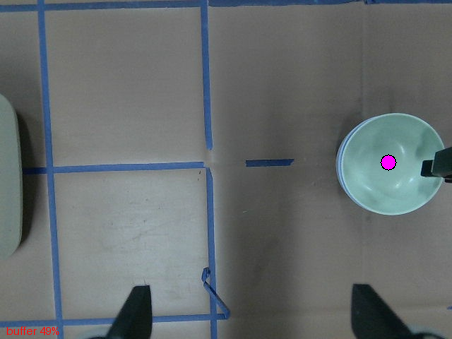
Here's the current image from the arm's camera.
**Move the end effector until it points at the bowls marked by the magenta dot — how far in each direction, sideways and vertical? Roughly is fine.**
The move is 220 mm right and 33 mm up.

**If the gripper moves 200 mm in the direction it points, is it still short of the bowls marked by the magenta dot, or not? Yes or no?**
yes

